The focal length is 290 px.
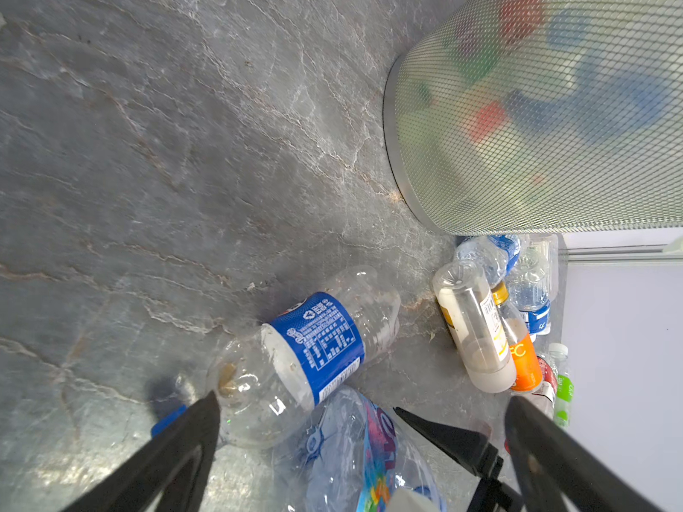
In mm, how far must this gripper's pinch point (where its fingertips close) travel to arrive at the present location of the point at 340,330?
84

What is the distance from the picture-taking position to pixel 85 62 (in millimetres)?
151

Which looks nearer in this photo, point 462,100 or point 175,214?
point 175,214

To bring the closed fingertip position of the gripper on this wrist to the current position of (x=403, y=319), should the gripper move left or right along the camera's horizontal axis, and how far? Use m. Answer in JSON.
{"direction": "right", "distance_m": 0.063}

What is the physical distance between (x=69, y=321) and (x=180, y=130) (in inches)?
4.32

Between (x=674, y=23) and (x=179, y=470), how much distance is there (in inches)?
10.87

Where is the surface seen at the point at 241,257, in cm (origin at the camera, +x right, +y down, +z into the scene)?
(-6.7, 0.1, 19.8)

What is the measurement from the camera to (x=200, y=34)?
0.185 meters

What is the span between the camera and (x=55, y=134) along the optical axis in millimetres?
143

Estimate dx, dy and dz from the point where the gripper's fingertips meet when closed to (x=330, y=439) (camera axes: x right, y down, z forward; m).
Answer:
(-0.011, 0.068, 0.105)

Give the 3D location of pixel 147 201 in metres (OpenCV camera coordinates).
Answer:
(-0.108, -0.029, 0.165)

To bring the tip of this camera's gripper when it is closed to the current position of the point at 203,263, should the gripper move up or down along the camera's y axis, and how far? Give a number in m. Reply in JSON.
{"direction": "up", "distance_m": 0.045}

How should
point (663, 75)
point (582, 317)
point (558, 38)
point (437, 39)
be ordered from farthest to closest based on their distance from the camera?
point (582, 317)
point (437, 39)
point (558, 38)
point (663, 75)

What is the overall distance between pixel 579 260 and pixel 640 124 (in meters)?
0.858

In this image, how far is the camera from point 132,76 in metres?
0.163

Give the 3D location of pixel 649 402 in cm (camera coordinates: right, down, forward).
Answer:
(69.0, 30.7, 61.6)

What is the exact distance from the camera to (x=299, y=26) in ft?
0.761

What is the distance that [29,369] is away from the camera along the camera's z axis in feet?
0.448

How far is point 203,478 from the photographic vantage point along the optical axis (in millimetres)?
90

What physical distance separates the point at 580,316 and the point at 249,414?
37.33 inches

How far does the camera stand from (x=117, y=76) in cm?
15.9

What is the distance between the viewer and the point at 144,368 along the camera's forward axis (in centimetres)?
16.3

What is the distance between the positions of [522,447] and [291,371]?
11.2 centimetres

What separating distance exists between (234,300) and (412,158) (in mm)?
200

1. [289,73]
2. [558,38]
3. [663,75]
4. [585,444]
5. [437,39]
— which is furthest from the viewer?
[585,444]

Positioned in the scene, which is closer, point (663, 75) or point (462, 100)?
point (663, 75)

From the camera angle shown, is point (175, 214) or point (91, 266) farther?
point (175, 214)
